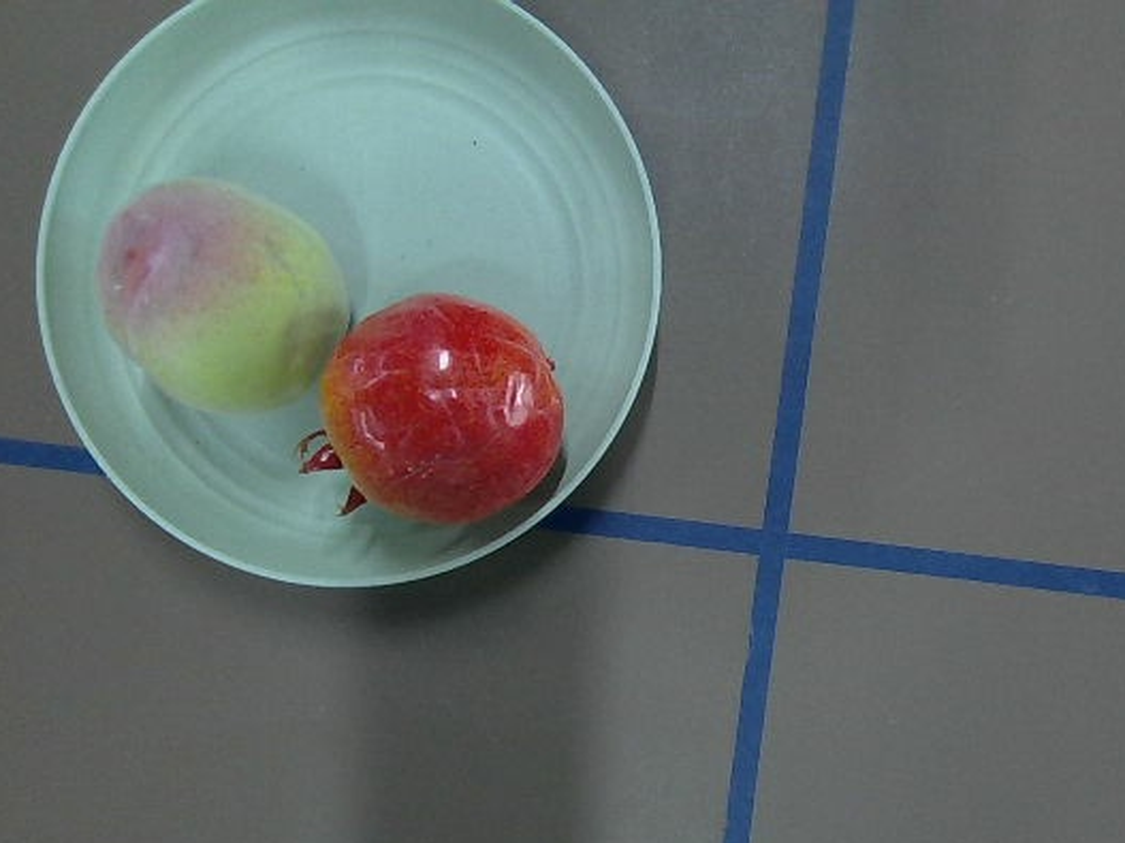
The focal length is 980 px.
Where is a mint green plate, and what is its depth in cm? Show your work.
Position in the image: (453, 150)
Endpoints: (39, 293), (658, 293)
Span in pixels = 658 - 39 = 619 px
Actual span: about 22.7 cm
Depth = focal length * actual span / span in pixels = 980 * 22.7 / 619 = 35.9 cm
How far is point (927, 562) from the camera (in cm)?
38.2
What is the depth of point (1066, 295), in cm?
38.1
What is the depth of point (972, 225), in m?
0.382
